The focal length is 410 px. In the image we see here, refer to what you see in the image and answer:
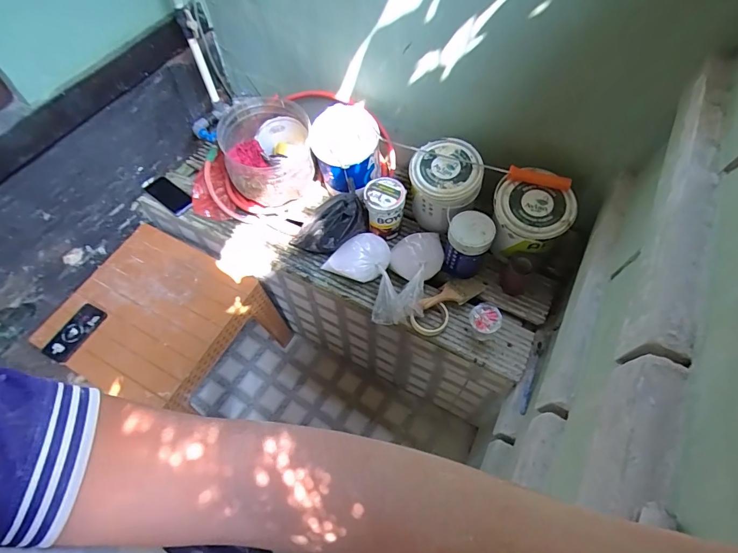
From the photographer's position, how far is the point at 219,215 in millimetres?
1200

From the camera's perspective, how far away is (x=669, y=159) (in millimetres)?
635

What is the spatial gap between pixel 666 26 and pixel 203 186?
1.147 meters

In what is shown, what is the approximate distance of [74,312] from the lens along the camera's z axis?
113.2 cm

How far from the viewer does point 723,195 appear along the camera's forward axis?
20.97 inches

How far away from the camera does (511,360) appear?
1.005 m

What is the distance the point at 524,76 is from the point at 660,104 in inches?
10.34

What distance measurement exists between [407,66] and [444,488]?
3.268ft

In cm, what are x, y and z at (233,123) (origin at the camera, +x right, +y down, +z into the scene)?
(-38.8, -43.8, 118.6)

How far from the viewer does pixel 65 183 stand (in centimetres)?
102.8

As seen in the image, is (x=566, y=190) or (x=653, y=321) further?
(x=566, y=190)

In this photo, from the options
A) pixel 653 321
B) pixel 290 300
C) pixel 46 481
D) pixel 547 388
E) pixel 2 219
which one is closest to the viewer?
pixel 46 481

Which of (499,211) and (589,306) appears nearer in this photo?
(589,306)

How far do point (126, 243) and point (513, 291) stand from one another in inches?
44.63

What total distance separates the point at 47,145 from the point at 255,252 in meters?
0.527

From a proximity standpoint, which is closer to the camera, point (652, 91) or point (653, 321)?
point (653, 321)

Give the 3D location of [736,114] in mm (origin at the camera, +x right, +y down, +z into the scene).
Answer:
(530, -233, 595)

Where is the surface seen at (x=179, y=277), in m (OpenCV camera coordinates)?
(-0.558, 0.004, 1.217)

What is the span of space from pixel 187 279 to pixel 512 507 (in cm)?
117.0

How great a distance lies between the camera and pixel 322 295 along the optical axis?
1.174 meters

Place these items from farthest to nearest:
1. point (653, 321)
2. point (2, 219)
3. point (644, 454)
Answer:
1. point (2, 219)
2. point (653, 321)
3. point (644, 454)

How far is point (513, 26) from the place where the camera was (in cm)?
79.9

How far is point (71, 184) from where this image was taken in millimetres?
1041
